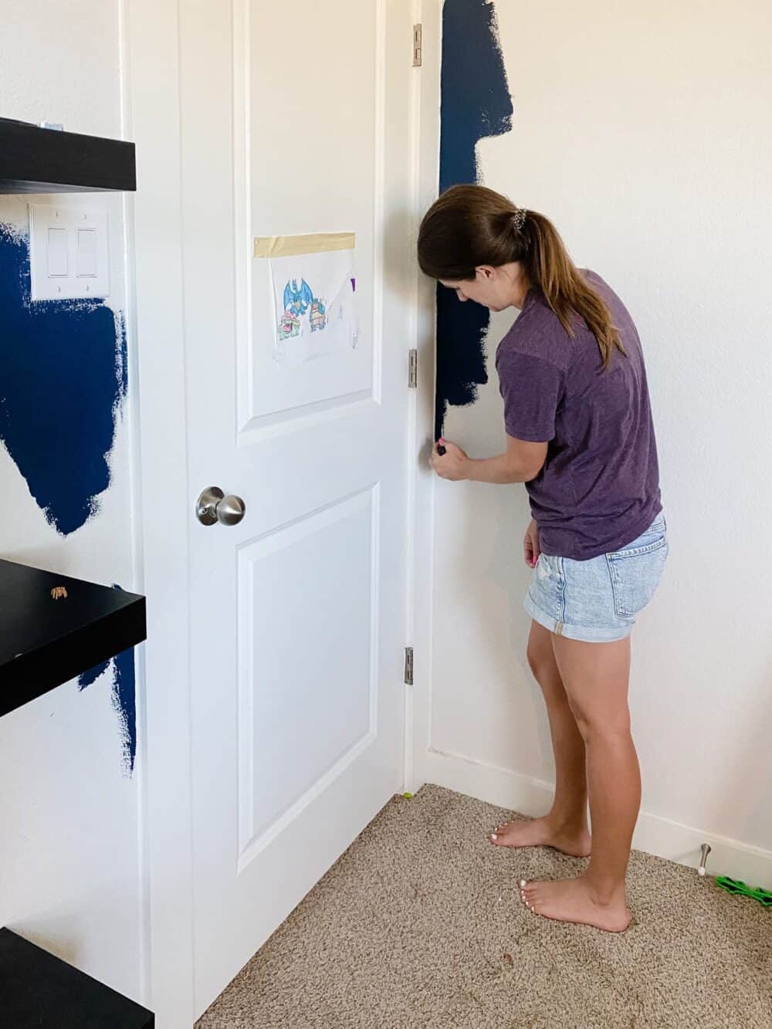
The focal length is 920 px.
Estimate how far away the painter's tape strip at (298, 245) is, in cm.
166.8
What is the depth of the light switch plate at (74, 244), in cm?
118.1
